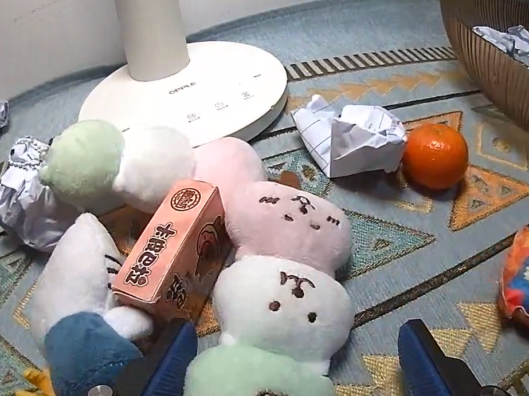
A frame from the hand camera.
Relative to the white-and-blue plush seen at (86, 301), the crumpled paper seen at (357, 134) is on the right in the image.
Carrying the pink box seen at (169, 259) to the three-ball plush seen at (276, 343) means a horizontal move to the right in the frame.
Relative to the three-ball plush seen at (276, 343), the orange seen at (435, 147) is on the right in the image.
